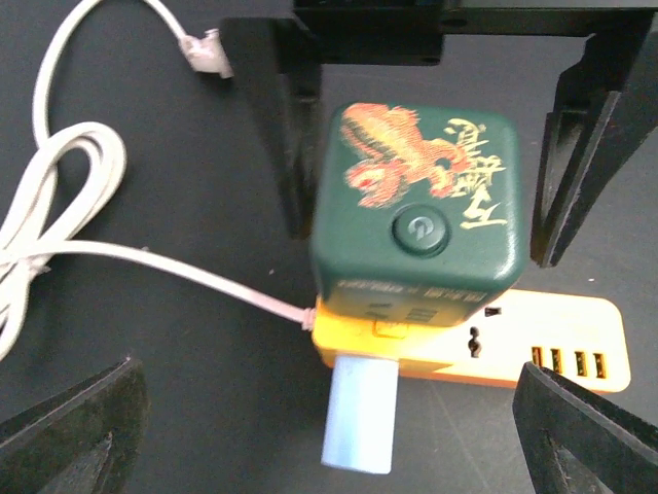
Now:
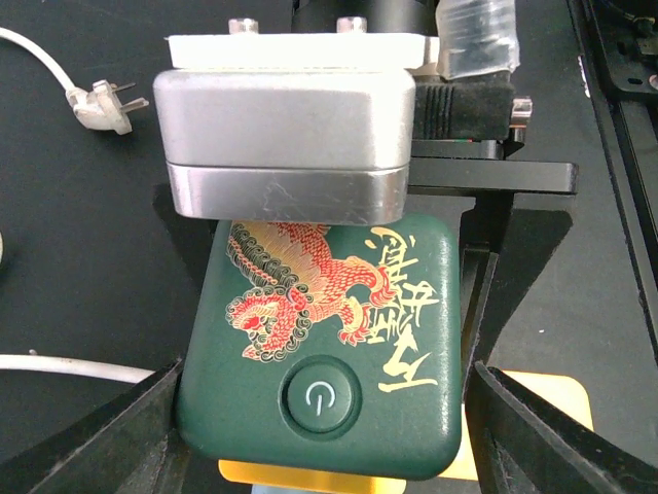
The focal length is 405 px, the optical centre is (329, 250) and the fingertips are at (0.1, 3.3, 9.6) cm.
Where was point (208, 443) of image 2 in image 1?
[339, 260]
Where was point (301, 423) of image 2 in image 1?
[408, 245]
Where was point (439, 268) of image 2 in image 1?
[505, 145]
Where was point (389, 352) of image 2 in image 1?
[468, 202]
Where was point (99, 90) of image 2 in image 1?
[212, 36]
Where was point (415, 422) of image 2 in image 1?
[491, 248]
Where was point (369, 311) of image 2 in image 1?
[452, 175]
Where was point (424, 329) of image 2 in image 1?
[495, 187]
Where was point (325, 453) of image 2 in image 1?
[425, 267]
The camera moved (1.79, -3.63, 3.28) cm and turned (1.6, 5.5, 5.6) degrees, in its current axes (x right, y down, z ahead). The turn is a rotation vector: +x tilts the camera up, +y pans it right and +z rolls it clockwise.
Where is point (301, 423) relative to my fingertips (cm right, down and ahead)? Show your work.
Same point in image 1: (408, 245)
Lens distortion: small
With the camera's turn undone = (408, 245) rotated by (-1.6, -5.5, -5.6) degrees = (368, 251)
Disparity in y = 251 - 423 = -172 px
Pixels from centre = 251 - 250 = 1 px
Depth = (focal length × move down - pixels from centre × move ahead) / disparity = (405 × (-3.63) - 1 × 3.28) / (-172) = (-1470.15 - 3.28) / (-172) = -1473.43 / (-172) = 8.6 cm
Right of the camera = (x - centre x) × depth / focal length = (301 - 329) × 8.6 / 405 = -0.6 cm
Down from the camera = (y - centre y) × depth / focal length = (423 - 250) × 8.6 / 405 = 3.7 cm
Offset = (right, down, depth) - fingertips = (-0.6, 3.7, 8.6) - (0.1, 3.3, 9.6) = (-0.7, 0.4, -1.0) cm
Is that point where the fingertips would close? yes
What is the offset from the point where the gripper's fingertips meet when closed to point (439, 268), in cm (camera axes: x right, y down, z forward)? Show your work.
Same point in image 1: (505, 145)
Lens distortion: small
With the camera's turn undone = (505, 145) rotated by (-1.6, -5.5, -5.6) degrees = (450, 146)
Disparity in y = 146 - 268 = -122 px
Pixels from centre = 146 - 250 = -104 px
Depth = (focal length × move down - pixels from centre × move ahead) / disparity = (405 × (-3.63) - (-104) × 3.28) / (-122) = (-1470.15 - (-341.12)) / (-122) = -1129.03 / (-122) = 9.3 cm
Right of the camera = (x - centre x) × depth / focal length = (439 - 329) × 9.3 / 405 = 2.5 cm
Down from the camera = (y - centre y) × depth / focal length = (268 - 250) × 9.3 / 405 = 0.4 cm
Offset = (right, down, depth) - fingertips = (2.5, 0.4, 9.3) - (0.1, 3.3, 9.6) = (2.4, -2.9, -0.3) cm
Is that point where the fingertips would close? no
